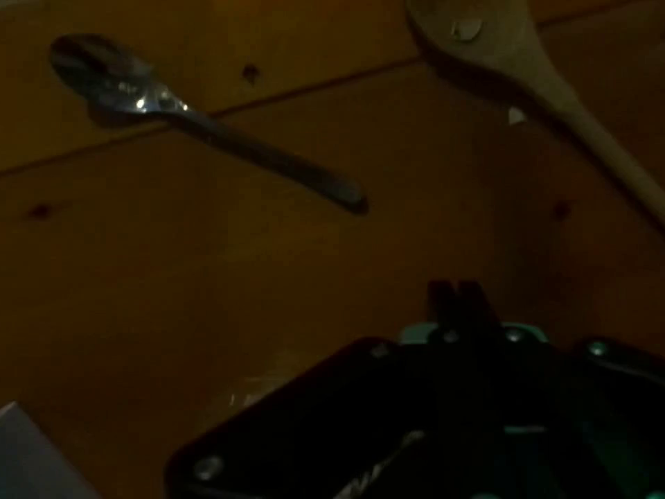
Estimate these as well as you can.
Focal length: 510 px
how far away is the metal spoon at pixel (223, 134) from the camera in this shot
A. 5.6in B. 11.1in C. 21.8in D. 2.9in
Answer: B
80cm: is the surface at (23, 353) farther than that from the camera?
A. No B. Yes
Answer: A
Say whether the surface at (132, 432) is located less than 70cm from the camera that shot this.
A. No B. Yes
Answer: B
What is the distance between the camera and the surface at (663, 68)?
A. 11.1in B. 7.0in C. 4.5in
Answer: A
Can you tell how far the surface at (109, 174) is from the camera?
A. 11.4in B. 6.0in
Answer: A
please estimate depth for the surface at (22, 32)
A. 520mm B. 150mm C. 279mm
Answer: C
